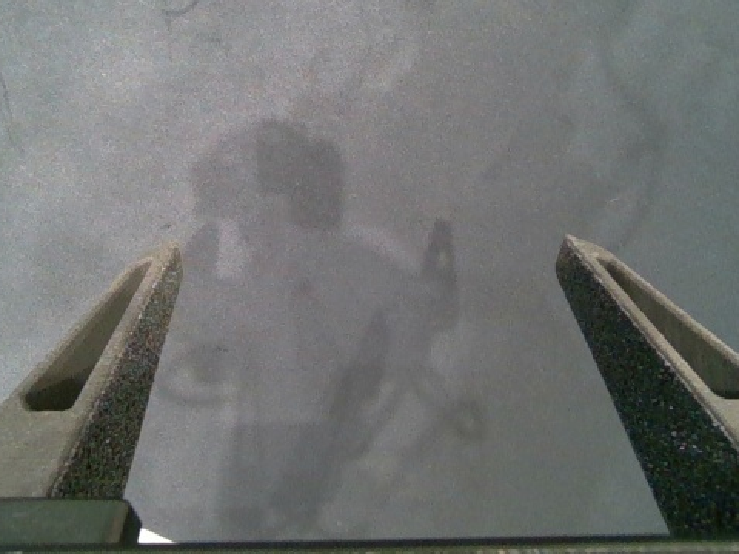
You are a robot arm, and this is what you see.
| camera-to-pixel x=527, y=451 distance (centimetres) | 26.5 |
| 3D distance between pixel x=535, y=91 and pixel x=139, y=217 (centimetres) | 17.7 |
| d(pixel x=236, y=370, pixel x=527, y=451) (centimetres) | 15.5 |
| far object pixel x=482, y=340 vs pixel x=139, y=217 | pixel x=482, y=340 |
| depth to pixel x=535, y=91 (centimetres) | 22.0 |
